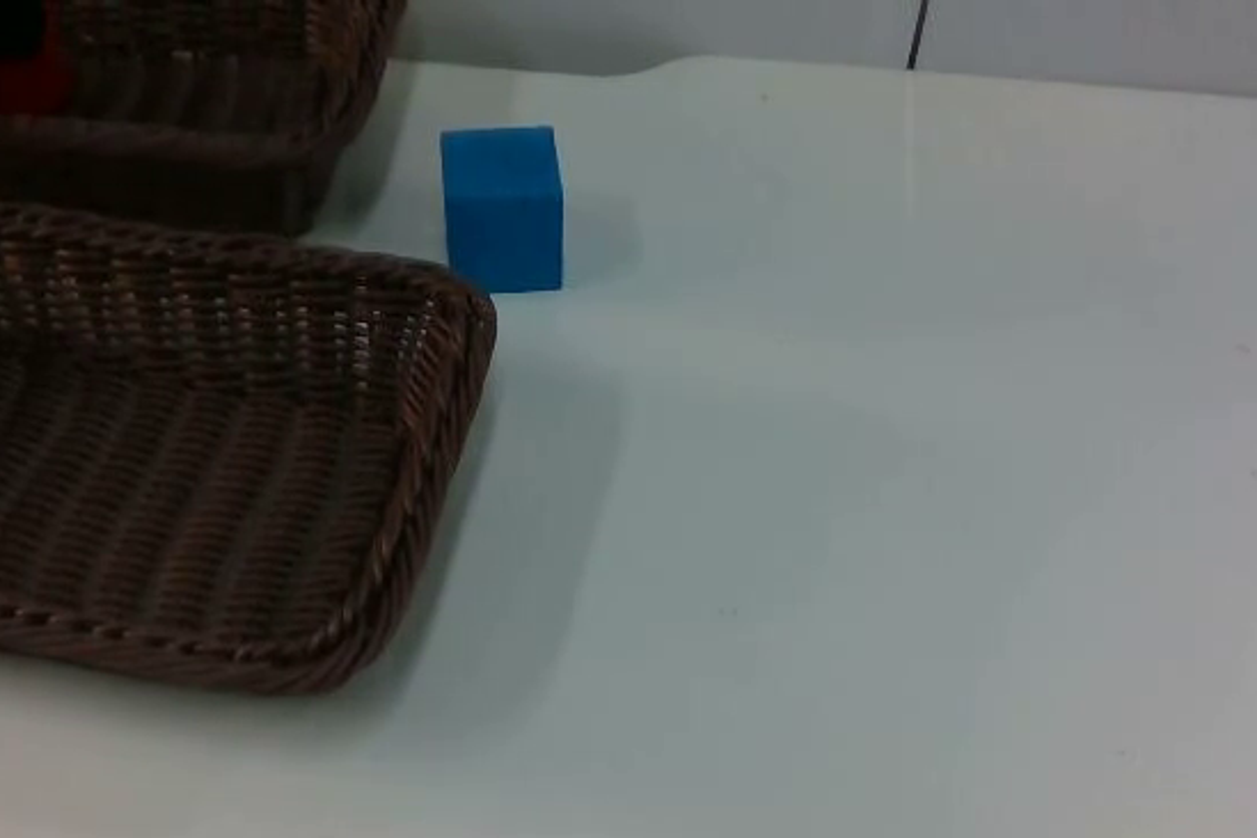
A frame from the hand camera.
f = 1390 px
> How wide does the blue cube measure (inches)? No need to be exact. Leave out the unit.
2
